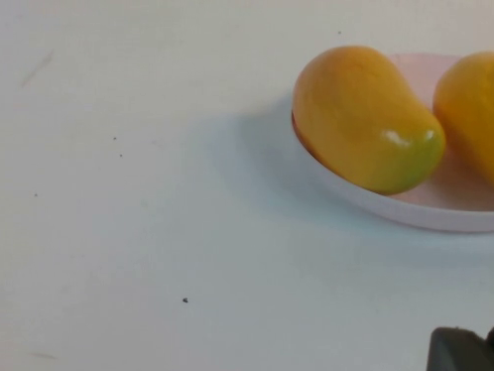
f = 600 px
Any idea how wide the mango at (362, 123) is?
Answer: Probably around 5.9 centimetres.
